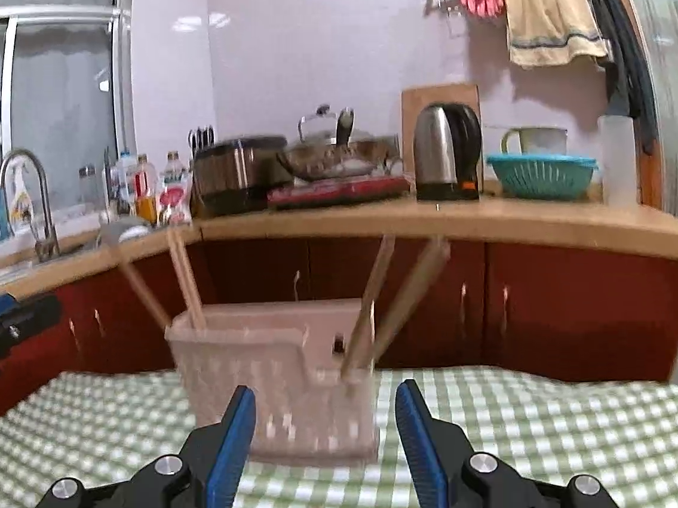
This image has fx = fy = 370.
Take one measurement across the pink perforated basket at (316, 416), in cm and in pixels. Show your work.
Physical size ≈ 15.4 cm
Opposite edges: (269, 303), (275, 461)
Apparent size = √((275 − 269)² + (461 − 303)²) = 158 px
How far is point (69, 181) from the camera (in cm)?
119.2
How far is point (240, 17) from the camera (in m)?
1.267
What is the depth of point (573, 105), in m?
0.747
